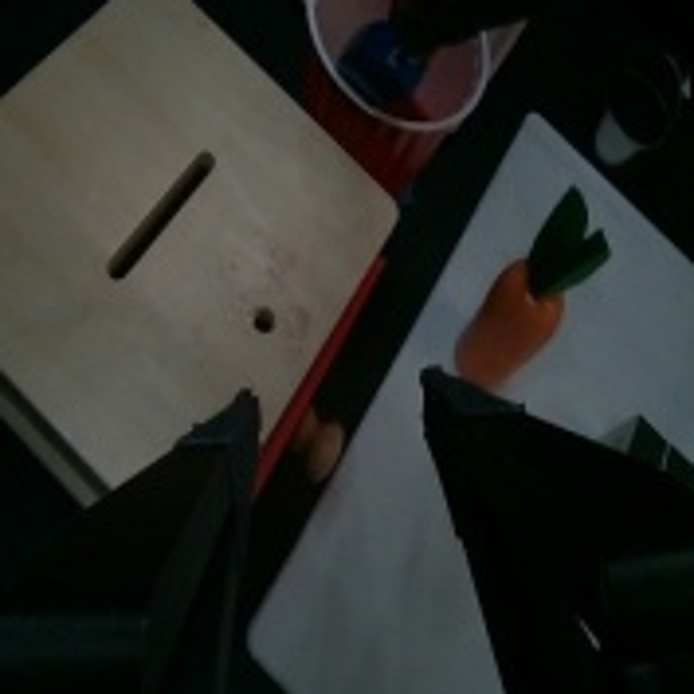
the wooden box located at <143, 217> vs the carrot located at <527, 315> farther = carrot
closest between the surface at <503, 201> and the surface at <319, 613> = surface at <319, 613>
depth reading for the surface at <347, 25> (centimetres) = 36
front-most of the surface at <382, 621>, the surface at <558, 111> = surface at <382, 621>
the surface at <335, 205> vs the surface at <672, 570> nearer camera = surface at <672, 570>
